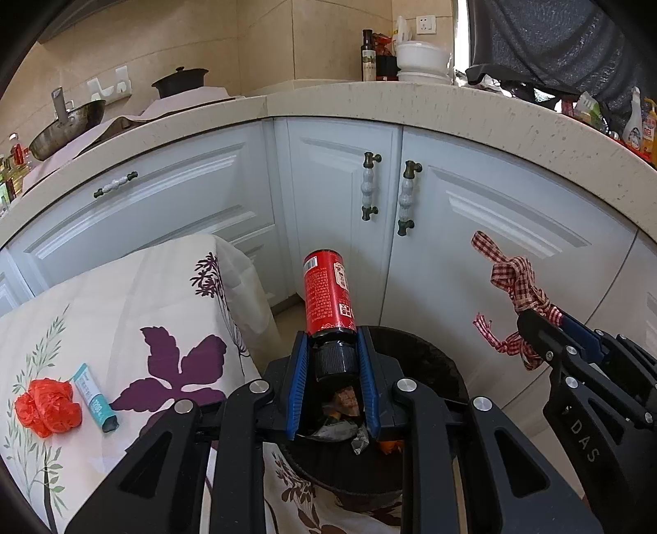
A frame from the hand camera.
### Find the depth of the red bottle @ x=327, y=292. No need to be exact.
I'd say 5 inches.

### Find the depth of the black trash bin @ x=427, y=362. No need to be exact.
I'd say 15 inches.

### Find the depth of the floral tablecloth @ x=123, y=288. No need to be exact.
I'd say 9 inches.

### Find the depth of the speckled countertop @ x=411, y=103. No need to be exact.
I'd say 10 inches.

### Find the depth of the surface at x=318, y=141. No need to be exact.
I'd say 18 inches.

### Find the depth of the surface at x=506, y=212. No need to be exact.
I'd say 10 inches.

